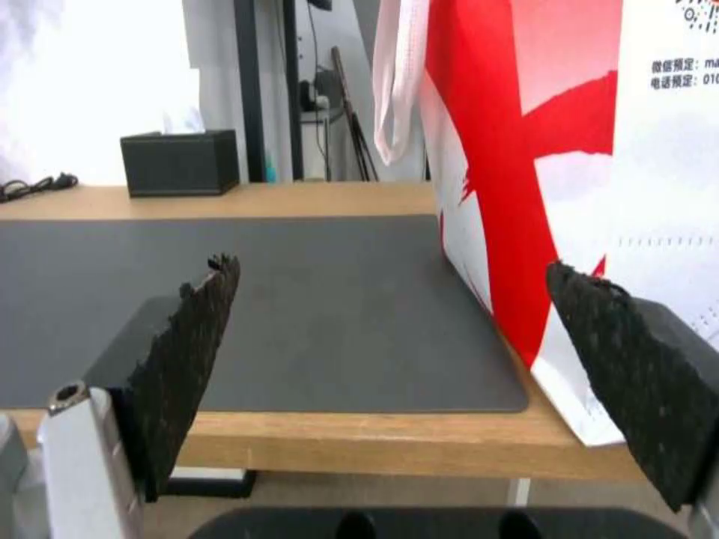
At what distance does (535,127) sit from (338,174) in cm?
261.2

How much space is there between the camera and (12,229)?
0.617 metres

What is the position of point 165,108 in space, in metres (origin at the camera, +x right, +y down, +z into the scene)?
(-0.432, -0.266, 0.792)

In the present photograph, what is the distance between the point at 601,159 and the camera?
0.195 metres

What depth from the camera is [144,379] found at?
8.0 cm

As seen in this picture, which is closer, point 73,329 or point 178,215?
point 73,329

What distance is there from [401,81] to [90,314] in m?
0.366

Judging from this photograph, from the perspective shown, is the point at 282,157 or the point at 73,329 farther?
the point at 282,157

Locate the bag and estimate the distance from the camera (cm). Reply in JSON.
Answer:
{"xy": [570, 164], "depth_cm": 20.3}

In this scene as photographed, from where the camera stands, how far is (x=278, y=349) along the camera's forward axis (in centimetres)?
33.1

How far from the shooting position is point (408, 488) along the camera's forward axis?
1.176m

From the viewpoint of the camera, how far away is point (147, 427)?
81mm

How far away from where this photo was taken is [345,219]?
2.032ft

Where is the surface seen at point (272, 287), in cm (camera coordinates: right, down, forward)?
(-10.4, 1.6, 42.5)

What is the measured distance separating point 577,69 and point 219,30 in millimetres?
1028

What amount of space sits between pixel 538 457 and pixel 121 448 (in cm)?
24.8

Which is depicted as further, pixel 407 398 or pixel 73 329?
pixel 73 329

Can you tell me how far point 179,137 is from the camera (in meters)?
0.753
